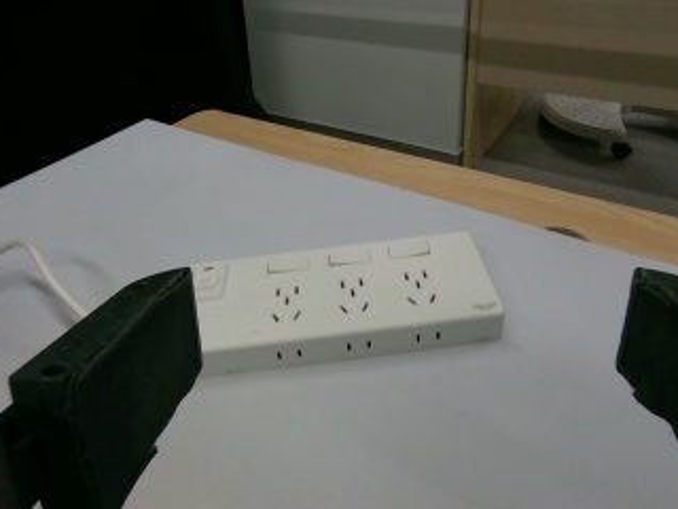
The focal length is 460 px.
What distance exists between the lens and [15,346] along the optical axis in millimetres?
341

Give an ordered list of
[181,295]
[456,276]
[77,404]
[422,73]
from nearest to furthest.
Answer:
[77,404], [181,295], [456,276], [422,73]

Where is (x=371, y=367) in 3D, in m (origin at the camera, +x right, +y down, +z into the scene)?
(0.021, 0.071, 0.289)

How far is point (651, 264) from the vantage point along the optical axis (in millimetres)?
327

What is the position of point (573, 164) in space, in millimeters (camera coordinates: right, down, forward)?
(821, -316, 1563)

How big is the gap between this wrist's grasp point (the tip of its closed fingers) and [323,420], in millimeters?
179

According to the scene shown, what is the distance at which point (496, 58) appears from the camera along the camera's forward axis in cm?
132.2

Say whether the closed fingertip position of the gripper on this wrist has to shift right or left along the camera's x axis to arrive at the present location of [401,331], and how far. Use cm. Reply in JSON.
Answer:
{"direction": "right", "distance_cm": 2.4}

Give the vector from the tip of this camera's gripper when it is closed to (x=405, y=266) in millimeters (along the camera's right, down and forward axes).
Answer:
(32, 2, 209)

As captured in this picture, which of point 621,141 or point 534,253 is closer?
point 534,253

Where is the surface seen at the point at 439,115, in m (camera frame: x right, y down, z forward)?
(0.336, -0.462, 1.514)

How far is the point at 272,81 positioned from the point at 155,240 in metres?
1.578

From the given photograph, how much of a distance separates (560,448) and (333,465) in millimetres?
119

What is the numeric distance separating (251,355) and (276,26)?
1.663m

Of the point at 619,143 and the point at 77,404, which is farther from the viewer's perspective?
the point at 619,143

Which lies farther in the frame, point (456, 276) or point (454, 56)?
point (454, 56)

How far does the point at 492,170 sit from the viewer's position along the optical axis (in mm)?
1588

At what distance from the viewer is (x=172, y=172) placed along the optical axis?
0.520 meters

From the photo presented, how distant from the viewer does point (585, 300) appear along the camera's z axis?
309 mm

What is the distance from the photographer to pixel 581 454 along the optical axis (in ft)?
0.754

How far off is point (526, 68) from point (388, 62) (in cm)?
44.5

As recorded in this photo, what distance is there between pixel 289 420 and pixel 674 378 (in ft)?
0.734

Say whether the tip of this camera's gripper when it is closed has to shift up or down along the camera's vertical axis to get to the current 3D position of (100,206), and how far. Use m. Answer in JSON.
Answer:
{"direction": "up", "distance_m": 0.055}

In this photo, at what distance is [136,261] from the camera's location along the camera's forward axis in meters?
0.402

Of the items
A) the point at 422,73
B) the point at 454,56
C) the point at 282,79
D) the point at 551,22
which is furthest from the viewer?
the point at 282,79

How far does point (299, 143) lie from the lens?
58.8cm

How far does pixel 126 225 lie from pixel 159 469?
262 mm
